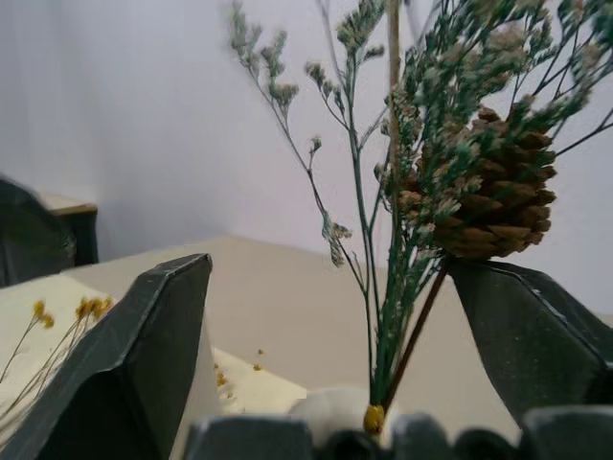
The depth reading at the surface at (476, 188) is 3.7 in.
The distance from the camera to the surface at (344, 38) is 5.1 in.
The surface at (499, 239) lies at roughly 3.7 in from the camera.
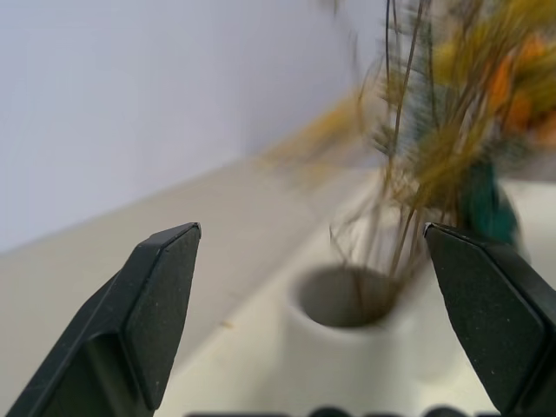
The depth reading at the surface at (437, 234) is 3.9 in.
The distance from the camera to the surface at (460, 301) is 3.4 in.
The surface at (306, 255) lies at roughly 17.7 in from the camera.
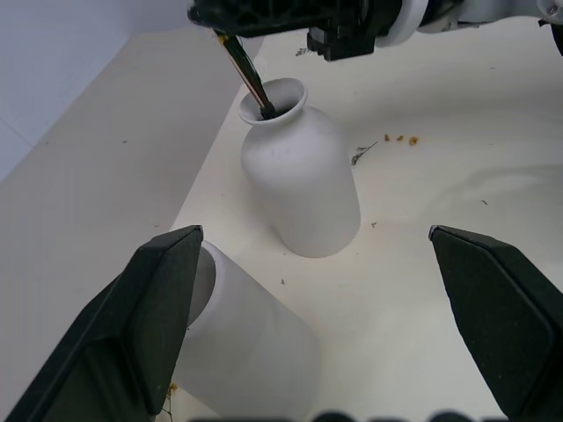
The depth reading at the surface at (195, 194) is 16.0 in.
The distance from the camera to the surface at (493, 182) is 11.5 in.
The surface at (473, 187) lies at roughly 11.6 in from the camera.
